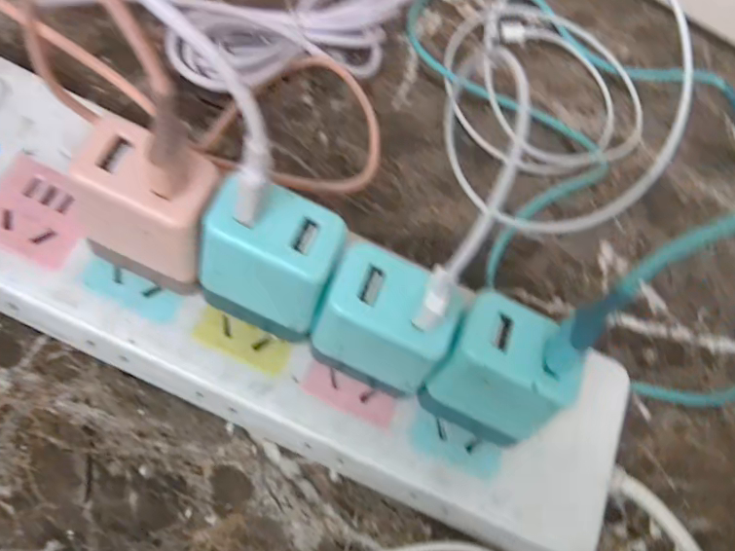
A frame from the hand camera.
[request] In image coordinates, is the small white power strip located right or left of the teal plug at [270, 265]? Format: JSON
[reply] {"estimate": "right"}
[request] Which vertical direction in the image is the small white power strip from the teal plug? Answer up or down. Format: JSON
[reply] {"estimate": "down"}
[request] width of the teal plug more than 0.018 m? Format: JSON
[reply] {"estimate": true}
